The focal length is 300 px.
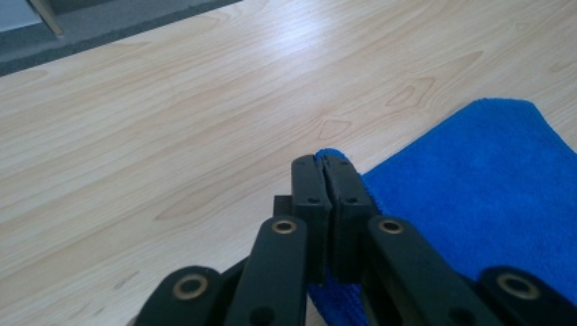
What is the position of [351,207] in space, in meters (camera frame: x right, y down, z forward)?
(0.017, 0.012, 0.081)

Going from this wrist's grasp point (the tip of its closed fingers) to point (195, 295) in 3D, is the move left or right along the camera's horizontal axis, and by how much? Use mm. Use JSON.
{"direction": "left", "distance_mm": 28}

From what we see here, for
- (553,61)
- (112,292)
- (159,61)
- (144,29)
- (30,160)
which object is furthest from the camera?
(144,29)

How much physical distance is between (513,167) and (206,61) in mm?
259

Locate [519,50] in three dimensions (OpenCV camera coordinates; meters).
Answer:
(0.230, -0.112, 0.293)

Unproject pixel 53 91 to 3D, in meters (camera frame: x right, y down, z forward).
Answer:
(-0.189, -0.057, 0.235)

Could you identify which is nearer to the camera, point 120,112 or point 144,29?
point 120,112

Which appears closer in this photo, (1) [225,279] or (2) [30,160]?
(1) [225,279]

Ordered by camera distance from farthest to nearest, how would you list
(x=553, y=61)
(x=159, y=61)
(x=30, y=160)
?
(x=553, y=61) → (x=159, y=61) → (x=30, y=160)

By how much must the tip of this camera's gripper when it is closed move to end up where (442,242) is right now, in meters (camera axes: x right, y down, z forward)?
(0.087, 0.042, 0.071)

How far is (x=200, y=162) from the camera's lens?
8.24 inches

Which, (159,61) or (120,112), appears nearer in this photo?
(120,112)

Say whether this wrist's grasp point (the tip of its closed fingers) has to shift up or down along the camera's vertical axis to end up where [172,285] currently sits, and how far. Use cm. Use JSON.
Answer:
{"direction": "down", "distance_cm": 1.7}

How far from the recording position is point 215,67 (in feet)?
0.849

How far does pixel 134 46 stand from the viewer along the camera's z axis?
266 mm

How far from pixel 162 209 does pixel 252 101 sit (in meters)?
0.108

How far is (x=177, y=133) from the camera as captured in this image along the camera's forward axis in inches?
8.69

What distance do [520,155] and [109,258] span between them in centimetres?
28.9

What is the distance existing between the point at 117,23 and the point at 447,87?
130.7cm

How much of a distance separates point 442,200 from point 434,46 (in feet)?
0.562

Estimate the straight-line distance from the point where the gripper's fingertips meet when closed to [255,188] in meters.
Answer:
0.094

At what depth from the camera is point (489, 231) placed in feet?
0.619

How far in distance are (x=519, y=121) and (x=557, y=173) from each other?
47 millimetres

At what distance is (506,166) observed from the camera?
0.214 m

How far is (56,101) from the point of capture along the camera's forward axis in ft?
0.755

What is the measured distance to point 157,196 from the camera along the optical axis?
194mm

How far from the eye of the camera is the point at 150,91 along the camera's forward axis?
240 millimetres
